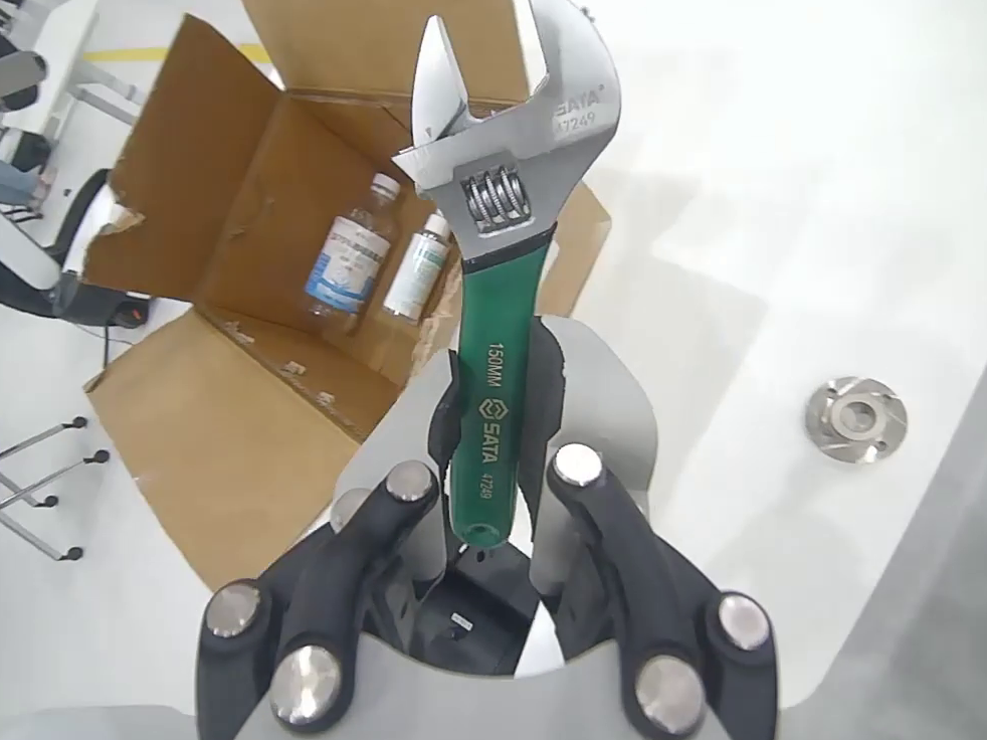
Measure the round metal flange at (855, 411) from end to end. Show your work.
Actual span: about 5.5 cm
Opposite edges: (855, 377), (855, 463)
Span in pixels = 463 - 377 = 86 px
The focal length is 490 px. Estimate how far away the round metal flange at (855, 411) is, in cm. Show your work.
Depth = focal length * actual span / span in pixels = 490 * 5.5 / 86 = 31.3 cm
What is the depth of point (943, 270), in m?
0.296
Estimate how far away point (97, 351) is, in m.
2.231
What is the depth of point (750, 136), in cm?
37.7
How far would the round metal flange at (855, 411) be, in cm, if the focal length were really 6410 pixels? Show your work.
Depth = focal length * actual span / span in pixels = 6410 * 5.5 / 86 = 409.9 cm
